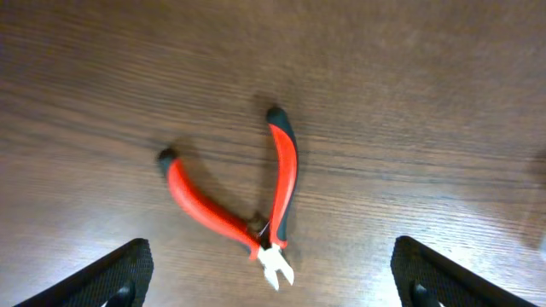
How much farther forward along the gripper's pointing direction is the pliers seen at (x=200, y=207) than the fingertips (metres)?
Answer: 0.059 metres.
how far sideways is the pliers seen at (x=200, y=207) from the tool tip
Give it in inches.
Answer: Left: 1.6 inches.
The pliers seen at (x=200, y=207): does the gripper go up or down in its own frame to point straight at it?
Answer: Down.
